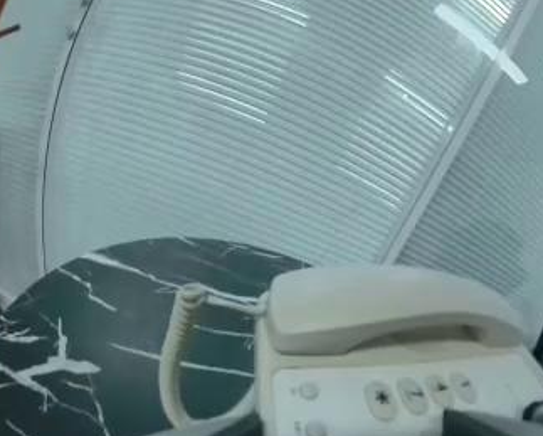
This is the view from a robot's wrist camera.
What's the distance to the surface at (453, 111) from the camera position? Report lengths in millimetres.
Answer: 619 millimetres
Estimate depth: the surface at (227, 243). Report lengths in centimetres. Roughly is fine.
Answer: 65 centimetres
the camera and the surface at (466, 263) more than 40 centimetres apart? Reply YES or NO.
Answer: YES
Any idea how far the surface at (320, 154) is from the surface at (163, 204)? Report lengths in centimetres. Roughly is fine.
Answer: 46 centimetres
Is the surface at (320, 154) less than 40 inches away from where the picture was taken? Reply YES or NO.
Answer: YES
